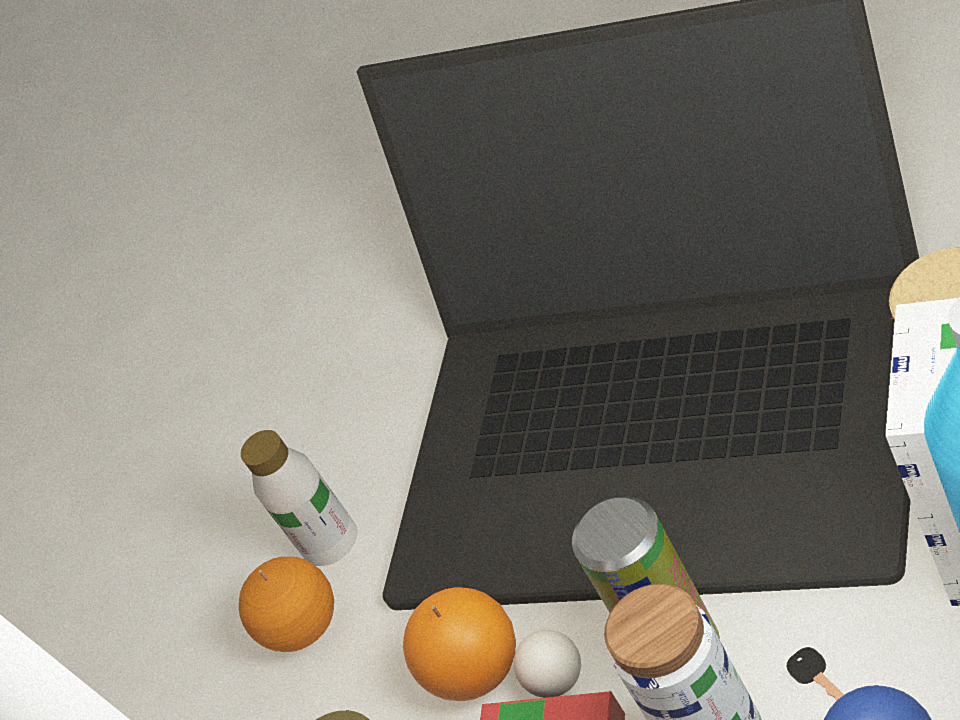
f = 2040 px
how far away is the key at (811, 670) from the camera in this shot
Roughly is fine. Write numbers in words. Four feet.
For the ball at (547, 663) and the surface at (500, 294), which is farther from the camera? The surface at (500, 294).
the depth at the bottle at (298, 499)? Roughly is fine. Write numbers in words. Five feet.
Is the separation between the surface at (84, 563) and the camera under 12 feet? Yes.
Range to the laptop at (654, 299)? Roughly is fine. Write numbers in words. Five feet.
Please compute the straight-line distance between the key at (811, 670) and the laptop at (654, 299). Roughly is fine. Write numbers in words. One foot.
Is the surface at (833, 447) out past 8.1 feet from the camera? No.
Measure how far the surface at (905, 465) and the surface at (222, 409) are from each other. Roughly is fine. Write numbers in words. Two feet.
